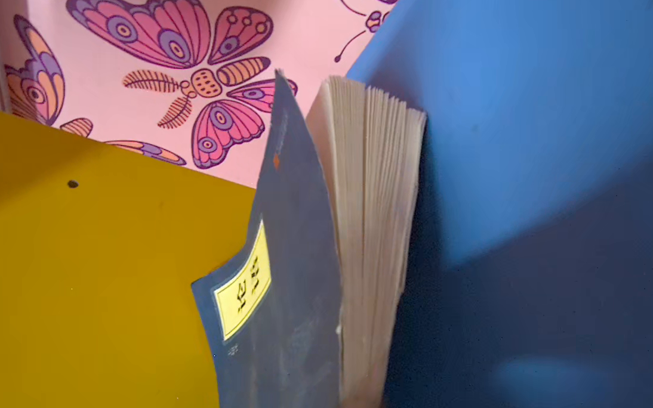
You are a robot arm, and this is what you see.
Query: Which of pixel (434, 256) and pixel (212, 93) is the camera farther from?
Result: pixel (212, 93)
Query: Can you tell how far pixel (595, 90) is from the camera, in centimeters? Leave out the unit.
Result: 8.9
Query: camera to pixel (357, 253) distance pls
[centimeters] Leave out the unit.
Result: 11.2
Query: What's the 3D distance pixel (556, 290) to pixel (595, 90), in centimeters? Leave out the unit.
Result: 4.4
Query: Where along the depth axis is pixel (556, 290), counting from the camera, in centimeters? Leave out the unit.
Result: 8.8
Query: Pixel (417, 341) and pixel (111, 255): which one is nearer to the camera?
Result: pixel (417, 341)
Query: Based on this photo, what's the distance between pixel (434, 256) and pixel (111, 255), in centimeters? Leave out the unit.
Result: 21.7
